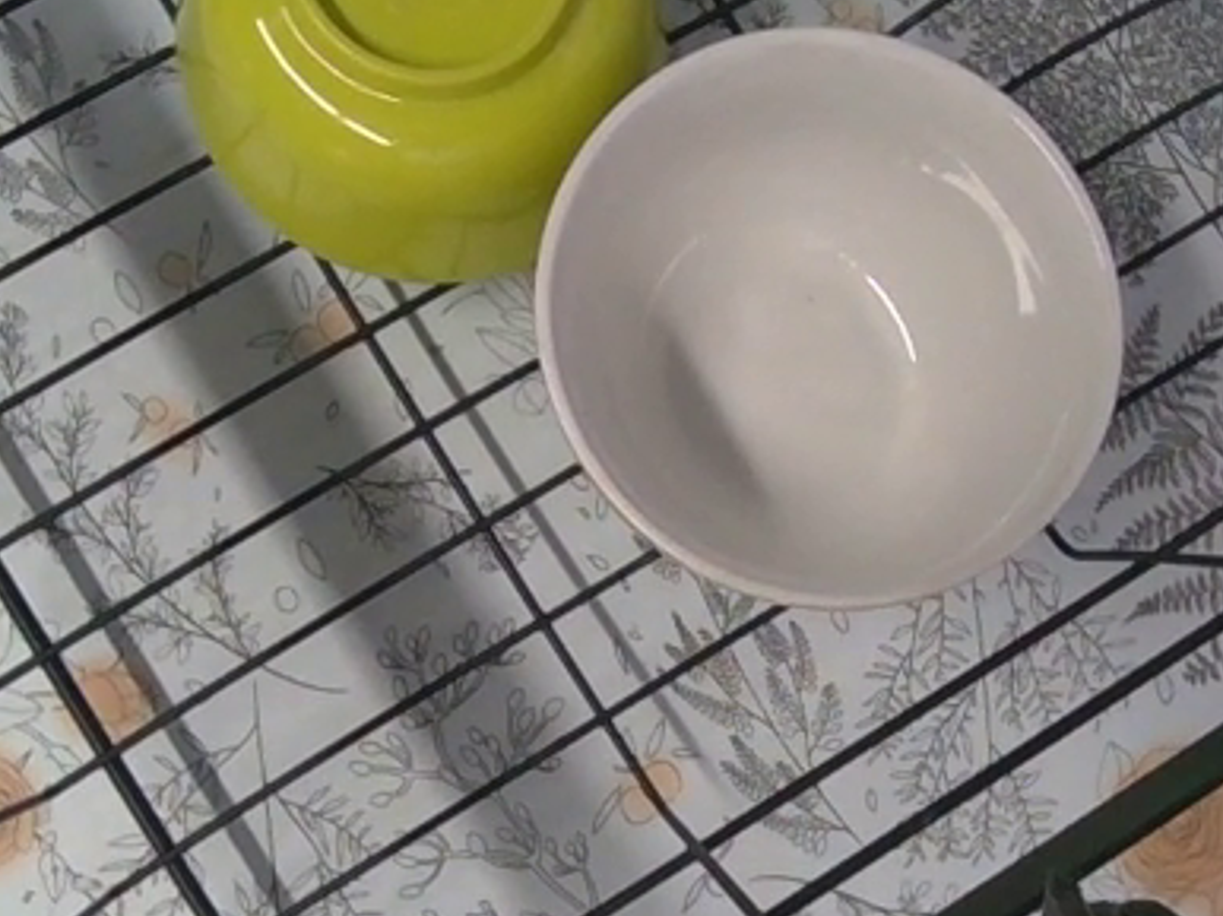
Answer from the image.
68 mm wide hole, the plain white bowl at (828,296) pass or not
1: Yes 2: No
2
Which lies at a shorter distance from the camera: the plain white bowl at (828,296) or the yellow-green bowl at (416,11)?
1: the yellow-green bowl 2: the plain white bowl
1
